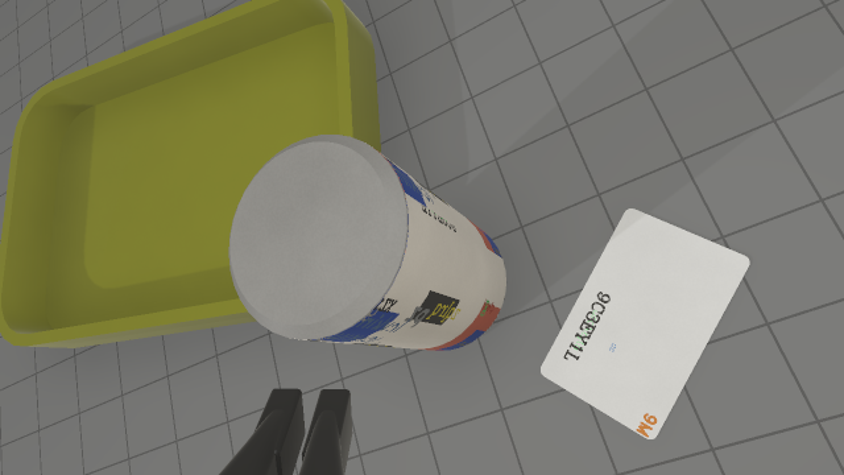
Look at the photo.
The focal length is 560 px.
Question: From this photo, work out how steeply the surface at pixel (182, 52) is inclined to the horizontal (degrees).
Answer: 90 deg

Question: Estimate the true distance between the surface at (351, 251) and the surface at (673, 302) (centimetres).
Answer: 15.0 cm

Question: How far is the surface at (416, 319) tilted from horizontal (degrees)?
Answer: 90 deg

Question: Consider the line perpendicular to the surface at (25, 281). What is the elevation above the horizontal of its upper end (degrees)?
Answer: 0 deg

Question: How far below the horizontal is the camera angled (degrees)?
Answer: 64 deg

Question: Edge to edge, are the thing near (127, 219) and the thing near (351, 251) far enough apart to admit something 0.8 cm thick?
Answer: no

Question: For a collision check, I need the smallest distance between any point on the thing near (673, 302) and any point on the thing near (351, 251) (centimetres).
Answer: 2.8 cm

